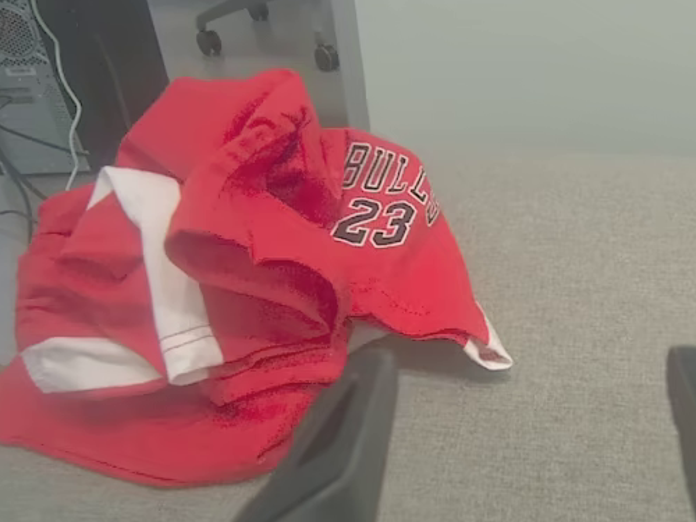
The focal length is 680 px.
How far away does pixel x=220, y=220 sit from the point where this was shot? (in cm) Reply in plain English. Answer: Along the camera's viewing axis, pixel x=220, y=220 is 27.2cm out.
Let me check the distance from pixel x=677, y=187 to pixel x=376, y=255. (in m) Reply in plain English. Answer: Pixel x=376, y=255 lies at a distance from pixel x=677, y=187 of about 0.240m.
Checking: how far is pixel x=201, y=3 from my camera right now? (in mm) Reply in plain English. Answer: Pixel x=201, y=3 has a depth from the camera of 3035mm.
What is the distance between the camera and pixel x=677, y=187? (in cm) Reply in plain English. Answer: Seen from the camera, pixel x=677, y=187 lies at a depth of 43.1cm.
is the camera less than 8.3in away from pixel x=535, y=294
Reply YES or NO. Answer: NO
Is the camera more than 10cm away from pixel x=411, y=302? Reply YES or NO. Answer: YES
